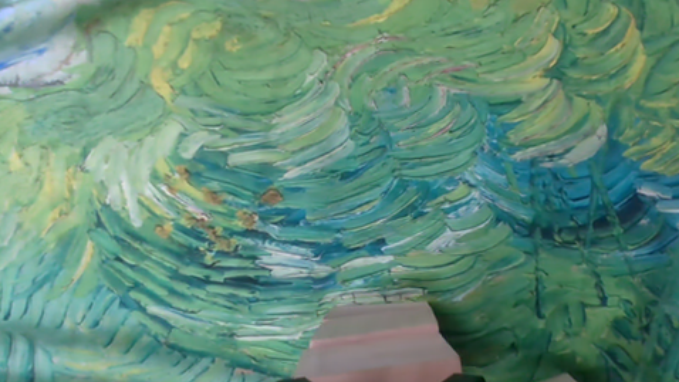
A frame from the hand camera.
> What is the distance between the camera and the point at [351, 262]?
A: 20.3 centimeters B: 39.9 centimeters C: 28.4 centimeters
B: 39.9 centimeters
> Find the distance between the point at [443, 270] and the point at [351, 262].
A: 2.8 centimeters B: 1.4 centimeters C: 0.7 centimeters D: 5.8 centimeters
D: 5.8 centimeters
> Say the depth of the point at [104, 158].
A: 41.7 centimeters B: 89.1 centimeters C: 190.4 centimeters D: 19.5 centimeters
A: 41.7 centimeters
